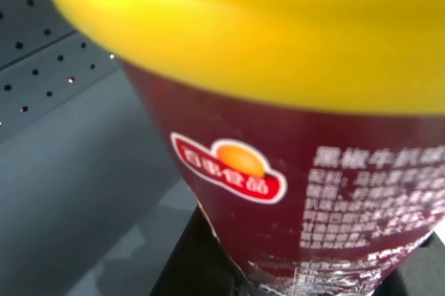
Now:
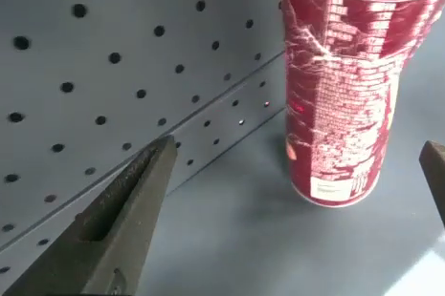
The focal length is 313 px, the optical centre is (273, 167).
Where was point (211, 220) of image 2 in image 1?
[73, 128]
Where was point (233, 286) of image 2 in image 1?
[95, 161]
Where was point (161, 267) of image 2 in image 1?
[30, 162]
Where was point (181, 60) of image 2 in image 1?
out of view
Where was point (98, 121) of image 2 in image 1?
out of view
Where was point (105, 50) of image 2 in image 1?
out of view
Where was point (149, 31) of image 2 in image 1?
out of view
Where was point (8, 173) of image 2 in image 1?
out of view
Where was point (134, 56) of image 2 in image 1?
out of view
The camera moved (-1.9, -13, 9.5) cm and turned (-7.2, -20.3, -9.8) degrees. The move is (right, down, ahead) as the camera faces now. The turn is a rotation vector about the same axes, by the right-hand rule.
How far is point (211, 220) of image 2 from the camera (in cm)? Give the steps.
Match in image 1: (73, 128)
Lens distortion: small
With the camera's turn undone = (73, 128) rotated by (7.2, 20.3, 9.8) degrees = (213, 74)
Parallax in y = 74 - 220 = -146 px
Pixels from centre = 74 - 167 = -93 px
Depth = (focal length * move down - pixels from centre * move ahead) / parallax = (313 * (-13) - (-93) * 9.5) / (-146) = (-4069 - (-883.5)) / (-146) = -3185.5 / (-146) = 21.8 cm
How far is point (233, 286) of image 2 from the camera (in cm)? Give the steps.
Match in image 1: (95, 161)
Lens distortion: small
With the camera's turn undone = (95, 161) rotated by (7.2, 20.3, 9.8) degrees = (226, 106)
Parallax in y = 106 - 286 = -180 px
Pixels from centre = 106 - 167 = -61 px
Depth = (focal length * move down - pixels from centre * move ahead) / parallax = (313 * (-13) - (-61) * 9.5) / (-180) = (-4069 - (-579.5)) / (-180) = -3489.5 / (-180) = 19.4 cm
